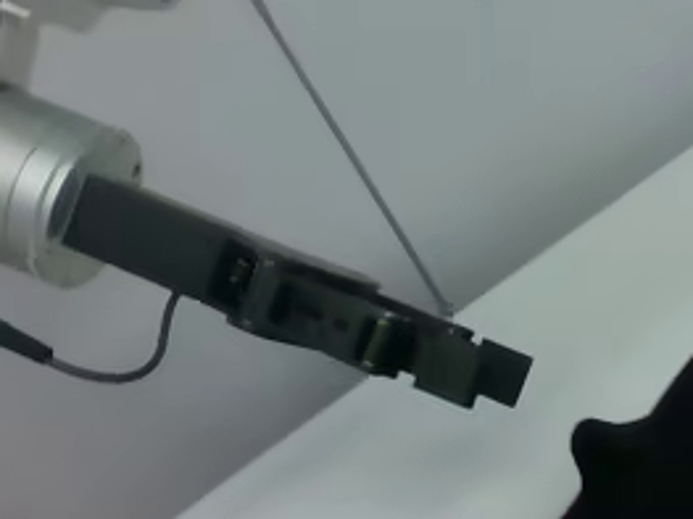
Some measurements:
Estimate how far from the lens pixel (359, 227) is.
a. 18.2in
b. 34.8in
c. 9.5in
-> b. 34.8in
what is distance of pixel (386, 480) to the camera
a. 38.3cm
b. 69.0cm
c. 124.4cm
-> b. 69.0cm
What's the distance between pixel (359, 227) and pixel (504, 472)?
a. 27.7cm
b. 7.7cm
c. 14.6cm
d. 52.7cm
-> a. 27.7cm
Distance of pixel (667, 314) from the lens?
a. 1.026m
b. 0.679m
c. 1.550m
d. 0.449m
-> b. 0.679m
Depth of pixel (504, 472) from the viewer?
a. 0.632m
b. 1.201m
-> a. 0.632m
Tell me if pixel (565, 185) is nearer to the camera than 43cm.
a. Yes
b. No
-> b. No
